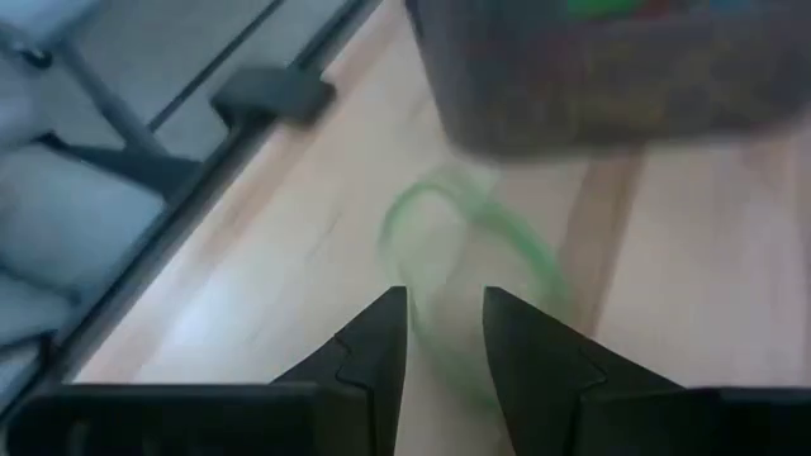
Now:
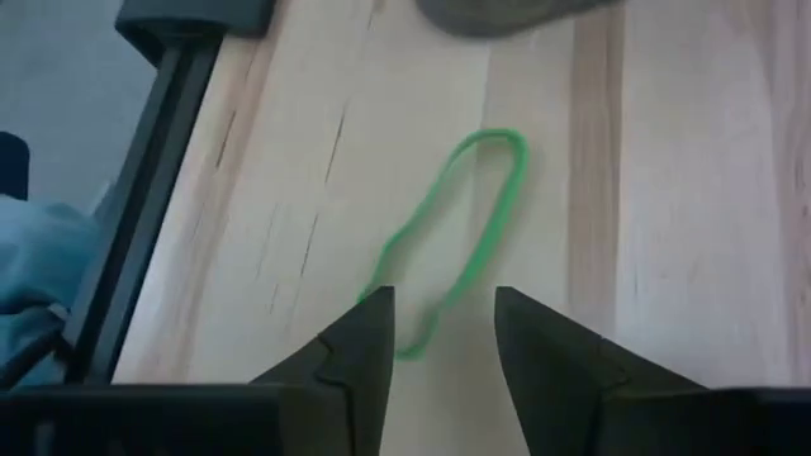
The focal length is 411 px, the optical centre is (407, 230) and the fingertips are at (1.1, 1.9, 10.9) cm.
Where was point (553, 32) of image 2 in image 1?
[565, 167]
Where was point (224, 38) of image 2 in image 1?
[278, 125]
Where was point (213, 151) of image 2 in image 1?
[231, 211]
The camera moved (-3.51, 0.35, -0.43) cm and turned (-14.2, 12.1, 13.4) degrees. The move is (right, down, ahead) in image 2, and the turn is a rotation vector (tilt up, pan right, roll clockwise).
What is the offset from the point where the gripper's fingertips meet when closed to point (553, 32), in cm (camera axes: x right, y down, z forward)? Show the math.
In image 1: (565, 167)
Lens distortion: small
Without the rotation = (565, 167) rotated by (14.2, -12.1, -13.4) degrees = (449, 37)
Shift in x = 449 - 553 = -104 px
Pixels from centre = 449 - 407 = 42 px
Depth = (focal length * move right - pixels from centre * move ahead) / shift = (411 * (-3.51) - 42 * (-0.43)) / (-104) = (-1442.61 - (-18.06)) / (-104) = -1424.55 / (-104) = 13.7 cm
Right of the camera = (x - centre x) * depth / focal length = (553 - 407) * 13.7 / 411 = 4.9 cm
Down from the camera = (y - centre y) * depth / focal length = (32 - 230) * 13.7 / 411 = -6.6 cm
From the fingertips = (right, down, depth) - fingertips = (4.9, -6.6, 13.7) - (1.1, 1.9, 10.9) = (3.8, -8.5, 2.8) cm
Would closing now pinch that exact spot? no
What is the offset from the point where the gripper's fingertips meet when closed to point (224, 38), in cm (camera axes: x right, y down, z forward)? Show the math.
In image 1: (278, 125)
Lens distortion: small
Without the rotation = (278, 125) rotated by (14.2, -12.1, -13.4) degrees = (116, 41)
Shift in x = 116 - 224 = -108 px
Pixels from centre = 116 - 407 = -291 px
Depth = (focal length * move right - pixels from centre * move ahead) / shift = (411 * (-3.51) - (-291) * (-0.43)) / (-108) = (-1442.61 - 125.13) / (-108) = -1567.74 / (-108) = 14.5 cm
Right of the camera = (x - centre x) * depth / focal length = (224 - 407) * 14.5 / 411 = -6.5 cm
Down from the camera = (y - centre y) * depth / focal length = (38 - 230) * 14.5 / 411 = -6.8 cm
From the fingertips = (right, down, depth) - fingertips = (-6.5, -6.8, 14.5) - (1.1, 1.9, 10.9) = (-7.6, -8.7, 3.6) cm
Would closing now pinch that exact spot? no
